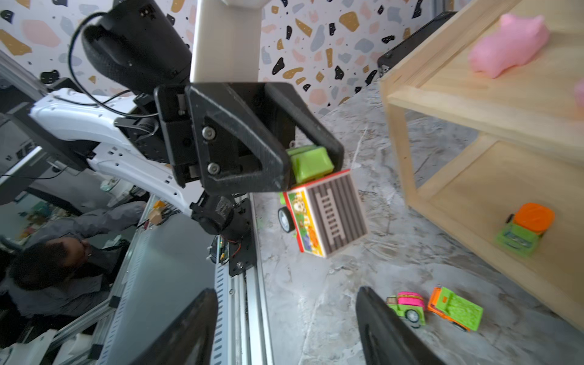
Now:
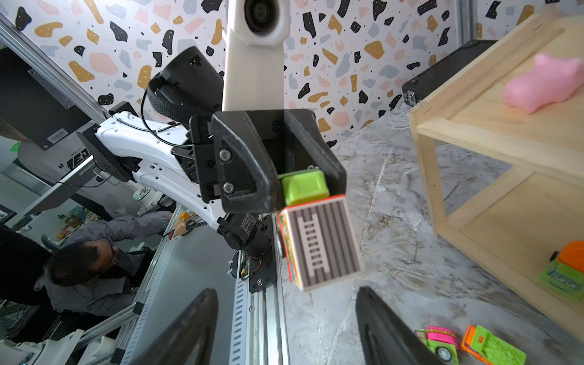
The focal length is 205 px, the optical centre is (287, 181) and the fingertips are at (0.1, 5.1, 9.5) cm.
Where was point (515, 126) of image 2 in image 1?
[479, 91]
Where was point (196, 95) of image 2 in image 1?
[148, 55]
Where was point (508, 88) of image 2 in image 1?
[475, 51]
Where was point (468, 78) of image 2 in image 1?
[438, 43]
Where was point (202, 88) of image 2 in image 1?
[157, 48]
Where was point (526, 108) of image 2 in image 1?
[490, 72]
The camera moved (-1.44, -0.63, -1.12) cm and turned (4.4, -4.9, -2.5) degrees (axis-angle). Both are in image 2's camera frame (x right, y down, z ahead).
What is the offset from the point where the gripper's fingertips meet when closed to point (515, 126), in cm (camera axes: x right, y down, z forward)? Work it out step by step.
Same point in image 1: (479, 91)
Lens distortion: small, but non-square pixels can throw off triangulation
Depth ~ 16.7 cm
Right of the camera ~ 18.6 cm
Down from the camera ~ -4.1 cm
From the fingertips = (right, down, depth) - fingertips = (18.6, -4.1, 16.7) - (0.1, 5.1, 9.5) = (18.5, -9.2, 7.2) cm
Between the fingers? no
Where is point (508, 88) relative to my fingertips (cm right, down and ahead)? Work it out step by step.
Same point in image 1: (475, 51)
Lens distortion: small, but non-square pixels can throw off triangulation
Depth ~ 16.9 cm
Right of the camera ~ 18.3 cm
Down from the camera ~ -7.2 cm
From the fingertips = (right, down, depth) - fingertips = (18.3, -7.2, 16.9) - (0.1, 5.1, 9.5) = (18.2, -12.3, 7.4) cm
Between the fingers? no
